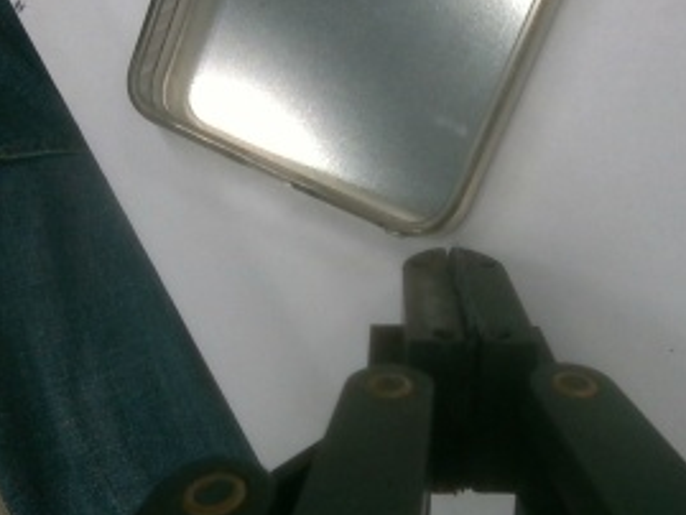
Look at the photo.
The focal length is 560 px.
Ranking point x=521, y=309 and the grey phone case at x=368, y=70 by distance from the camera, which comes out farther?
grey phone case at x=368, y=70

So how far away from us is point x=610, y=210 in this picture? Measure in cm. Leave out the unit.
9.9

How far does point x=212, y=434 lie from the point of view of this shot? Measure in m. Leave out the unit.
0.189

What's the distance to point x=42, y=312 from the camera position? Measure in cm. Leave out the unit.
19.9

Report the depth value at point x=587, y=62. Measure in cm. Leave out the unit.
9.9

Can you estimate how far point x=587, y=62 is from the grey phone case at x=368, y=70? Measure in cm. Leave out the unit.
4.3

